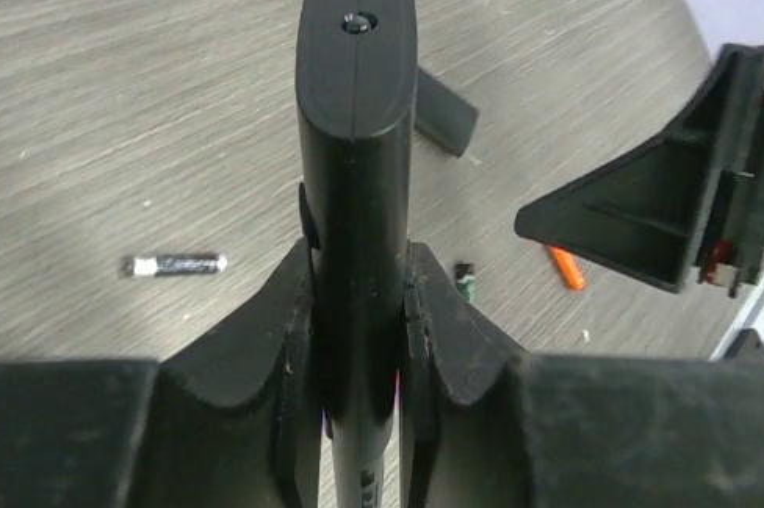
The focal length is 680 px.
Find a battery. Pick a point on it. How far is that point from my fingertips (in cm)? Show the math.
Where the fingertips would meet: at (355, 257), depth ~ 14.9 cm
Battery: at (182, 264), depth ~ 29.6 cm
Forward = object depth - fingertip depth = 29.6 - 14.9 = 14.7 cm
Right of the fingertips ~ -7.9 cm
Down from the fingertips ~ 2.2 cm
Distance = sqrt(forward**2 + right**2 + down**2) = sqrt(14.7**2 + (-7.9)**2 + 2.2**2) = 16.8 cm
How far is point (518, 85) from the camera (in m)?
0.479
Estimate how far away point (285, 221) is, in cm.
34.1
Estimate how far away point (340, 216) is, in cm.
8.2
